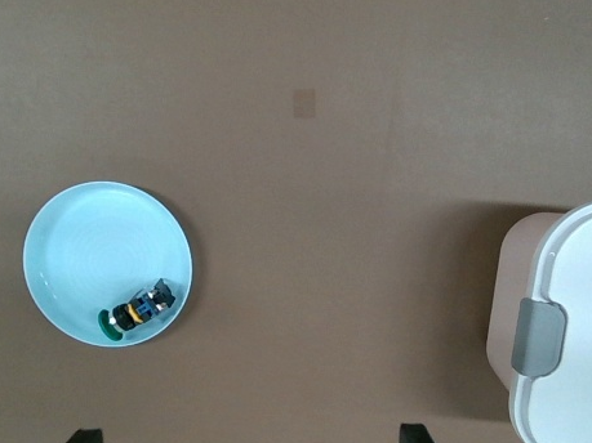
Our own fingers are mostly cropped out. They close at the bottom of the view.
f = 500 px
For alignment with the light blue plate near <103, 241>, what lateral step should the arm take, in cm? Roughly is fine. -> Left 19 centimetres
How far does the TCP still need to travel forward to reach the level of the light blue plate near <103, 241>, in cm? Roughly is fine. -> 39 centimetres
